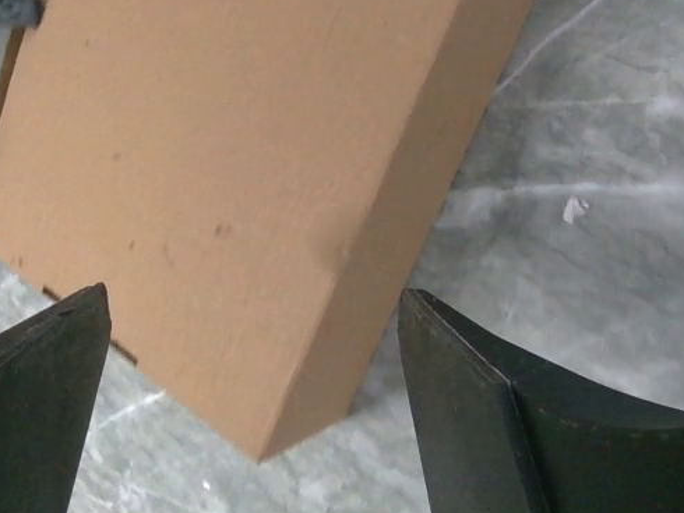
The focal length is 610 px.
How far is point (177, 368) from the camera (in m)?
0.216
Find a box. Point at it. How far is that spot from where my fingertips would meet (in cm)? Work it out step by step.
Where the fingertips would meet: at (254, 302), depth ≈ 14.9 cm
Box: at (247, 81), depth ≈ 20.3 cm
Forward = object depth − fingertip depth = 20.3 − 14.9 = 5.4 cm
Right of the fingertips ≈ -0.4 cm
Down from the fingertips ≈ -6.7 cm
Distance = √(forward² + right² + down²) = √(5.4² + (-0.4)² + (-6.7)²) = 8.6 cm
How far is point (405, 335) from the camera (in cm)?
14.1
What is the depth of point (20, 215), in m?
0.262
